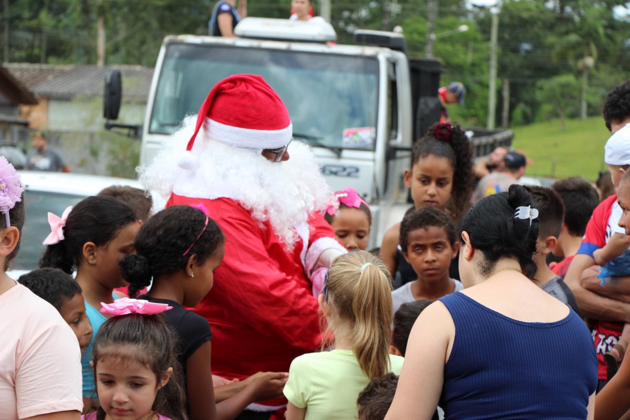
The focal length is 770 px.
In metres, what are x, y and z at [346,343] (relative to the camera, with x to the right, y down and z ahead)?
(0.12, 0.52, 2.99)

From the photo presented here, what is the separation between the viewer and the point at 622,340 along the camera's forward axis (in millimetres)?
3615

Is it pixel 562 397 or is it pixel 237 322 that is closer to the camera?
pixel 562 397

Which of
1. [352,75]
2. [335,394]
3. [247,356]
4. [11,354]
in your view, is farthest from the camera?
[352,75]

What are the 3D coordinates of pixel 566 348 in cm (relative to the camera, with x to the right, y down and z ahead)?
(75, 41, 228)

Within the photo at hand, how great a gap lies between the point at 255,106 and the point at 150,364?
54.3 inches

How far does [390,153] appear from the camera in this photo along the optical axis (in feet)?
24.7

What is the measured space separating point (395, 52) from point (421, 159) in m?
3.44

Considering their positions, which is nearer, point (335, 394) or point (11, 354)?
point (11, 354)

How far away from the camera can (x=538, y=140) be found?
52125 mm

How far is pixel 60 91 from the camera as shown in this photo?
1462 inches

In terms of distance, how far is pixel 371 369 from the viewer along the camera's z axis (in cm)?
294

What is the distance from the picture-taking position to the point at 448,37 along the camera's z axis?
4553 cm

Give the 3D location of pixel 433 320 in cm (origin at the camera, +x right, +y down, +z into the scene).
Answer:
(35, 32, 225)

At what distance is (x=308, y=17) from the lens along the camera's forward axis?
8.80 meters

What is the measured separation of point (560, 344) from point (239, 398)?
1476 millimetres

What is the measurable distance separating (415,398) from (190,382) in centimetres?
110

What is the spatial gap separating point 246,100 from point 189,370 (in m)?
1.31

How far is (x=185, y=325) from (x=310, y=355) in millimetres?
495

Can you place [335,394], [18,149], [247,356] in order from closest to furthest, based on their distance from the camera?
[335,394] → [247,356] → [18,149]

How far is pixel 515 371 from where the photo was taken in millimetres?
2221

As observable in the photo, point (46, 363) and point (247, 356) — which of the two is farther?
point (247, 356)

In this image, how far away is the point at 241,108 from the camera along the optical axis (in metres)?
3.57
